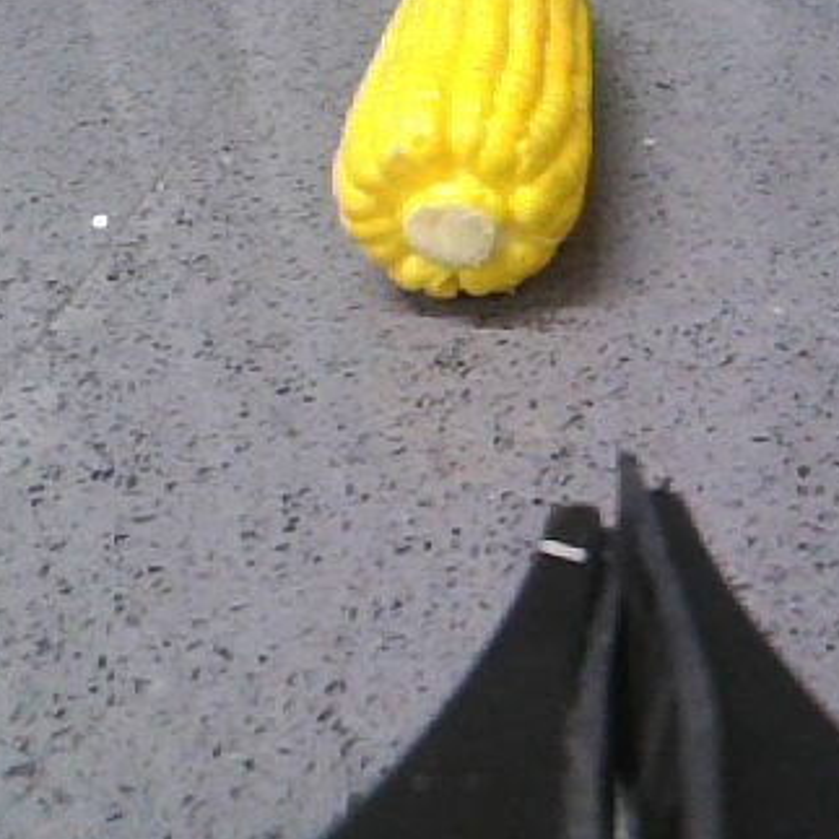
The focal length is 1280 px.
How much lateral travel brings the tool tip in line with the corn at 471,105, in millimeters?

Probably 28 mm to the left.

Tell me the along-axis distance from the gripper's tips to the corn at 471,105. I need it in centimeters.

I'd say 13.9 cm.

